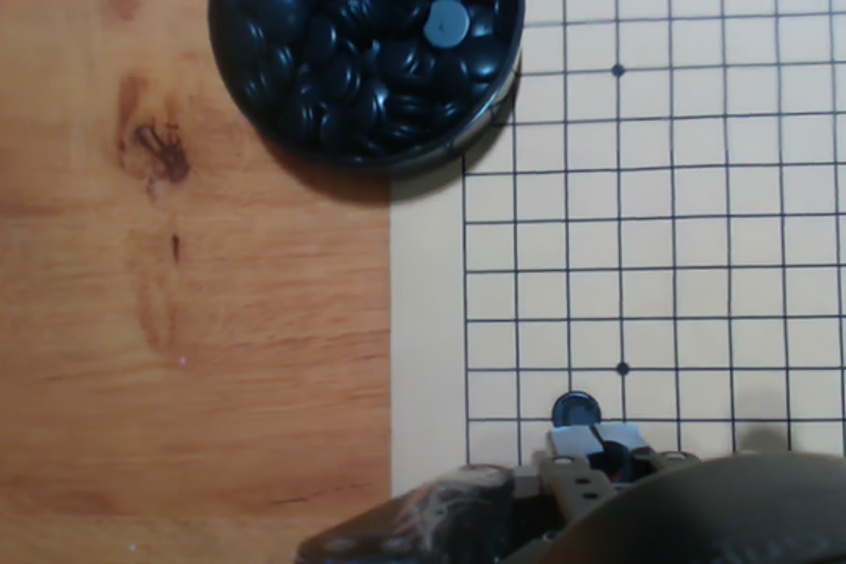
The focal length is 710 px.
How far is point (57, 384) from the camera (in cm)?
34.1
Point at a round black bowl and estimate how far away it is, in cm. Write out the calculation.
Location: (368, 80)
Edge pixels: (226, 86), (511, 86)
Apparent size = 511 - 226 = 285 px
True size ≈ 11.7 cm
Distance = focal length × true size / apparent size = 710 × 11.7 / 285 = 29.1 cm
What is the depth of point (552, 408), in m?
0.322
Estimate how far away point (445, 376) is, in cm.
32.7
